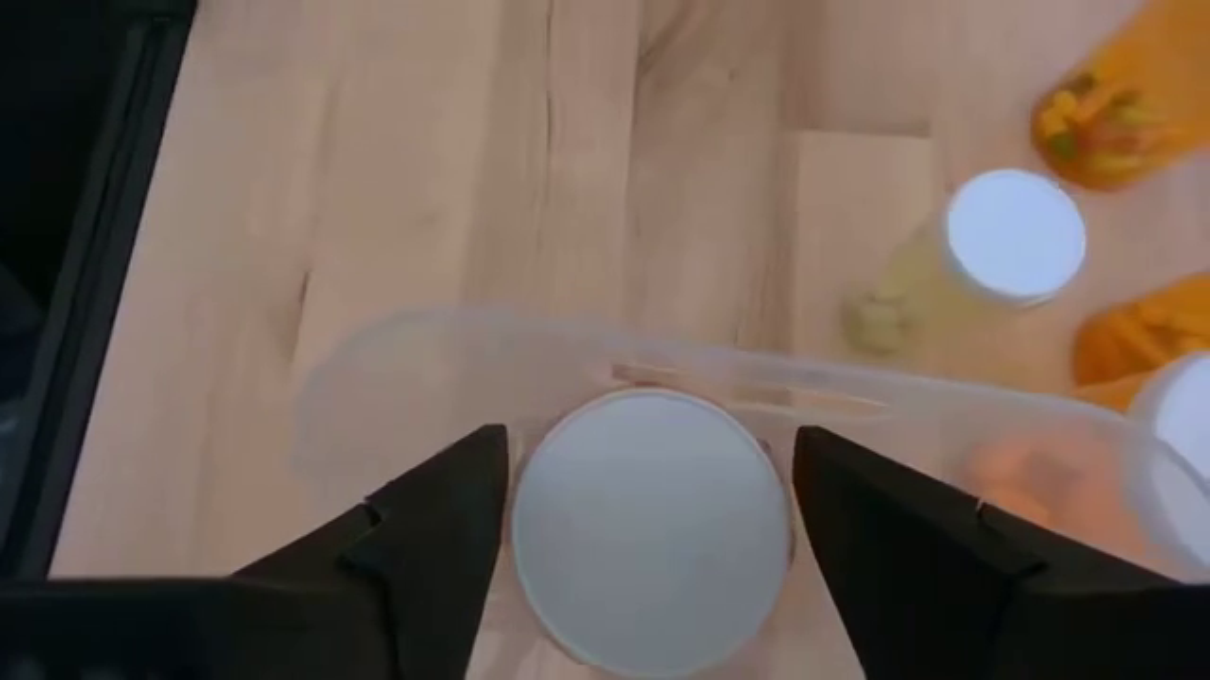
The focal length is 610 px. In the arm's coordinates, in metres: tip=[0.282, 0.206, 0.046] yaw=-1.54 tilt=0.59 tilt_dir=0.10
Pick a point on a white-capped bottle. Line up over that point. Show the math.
White-capped bottle: at (649, 524)
Spot straight below the gripper: (661, 446)
Offset right in the picture ~ -0.002 m
Offset up in the picture ~ -0.013 m
Picture right, in the arm's axes = (cos(yaw), sin(yaw)) = (cos(-1.54), sin(-1.54)) = (0.031, -1.000)
Picture up, in the arm's axes = (-sin(yaw), cos(yaw)) = (1.000, 0.031)
Move = offset right * picture right + offset up * picture up = -0.002 * (0.031, -1.000) + (-0.013) * (1.000, 0.031) = (-0.013, 0.002) m
Goal = tip + move = (0.282, 0.206) + (-0.013, 0.002) = (0.269, 0.208) m
Distance to move = sqrt((-0.013)**2 + 0.002**2) = 0.013 m
Lined up to begin with (within 0.02 m)? 0.013 < 0.02, so yes
